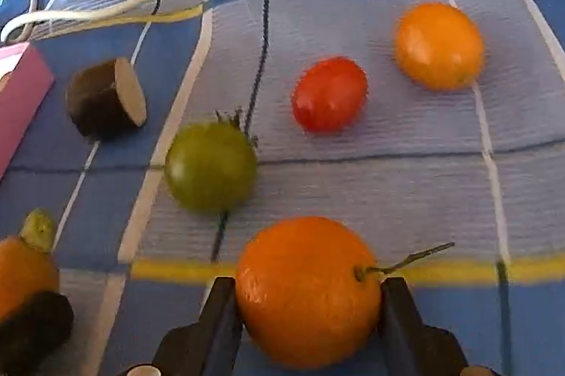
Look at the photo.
If someone named the wrong side of the carrot for the red tomato located at (330, 95) from the camera's view, which side would the error say: right or left?
=> left
Dragging the carrot to the right in the image: toward the centre or away from the centre?
=> toward the centre
Suppose the image is rotated so its left edge becomes the top edge. Would the red tomato located at (330, 95) be below or above the green tomato located at (211, 165)?
=> below
Cutting away the image from the bottom up, is the red tomato located at (330, 95) gone before the carrot?
=> no
Towing the carrot and the dark cut cylinder located at (106, 98) away from the lens together, is the dark cut cylinder located at (106, 98) the trailing one?
=> no
Would shoving the dark cut cylinder located at (106, 98) rightward bring it closer to the middle of the picture?
=> yes
